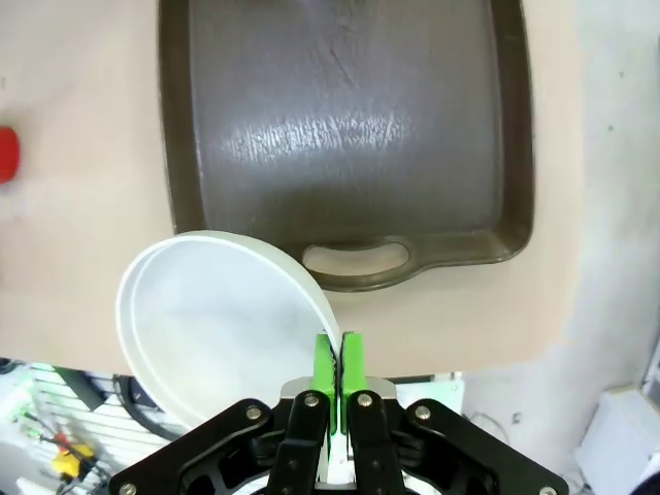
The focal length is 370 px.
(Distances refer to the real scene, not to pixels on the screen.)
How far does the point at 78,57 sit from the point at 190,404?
0.324 metres

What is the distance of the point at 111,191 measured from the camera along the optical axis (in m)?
0.300

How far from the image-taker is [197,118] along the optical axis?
27.7 centimetres

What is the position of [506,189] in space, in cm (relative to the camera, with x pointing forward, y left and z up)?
(28.4, -14.2, 5.5)

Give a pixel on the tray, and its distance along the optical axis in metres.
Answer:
(339,134), 0.279 metres

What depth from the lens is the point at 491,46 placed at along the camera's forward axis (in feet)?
0.828

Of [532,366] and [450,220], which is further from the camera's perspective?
[532,366]

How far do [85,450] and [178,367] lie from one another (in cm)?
74.4

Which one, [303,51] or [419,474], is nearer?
[419,474]

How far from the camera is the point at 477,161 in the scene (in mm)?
283

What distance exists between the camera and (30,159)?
290mm

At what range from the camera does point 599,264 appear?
1207mm

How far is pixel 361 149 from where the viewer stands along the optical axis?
11.12 inches

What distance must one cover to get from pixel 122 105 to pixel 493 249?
1.124 feet

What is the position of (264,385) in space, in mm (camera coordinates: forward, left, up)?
(187, 37, -68)

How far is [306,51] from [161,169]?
157 mm

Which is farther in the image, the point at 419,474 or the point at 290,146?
the point at 290,146

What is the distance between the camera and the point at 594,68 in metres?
0.982
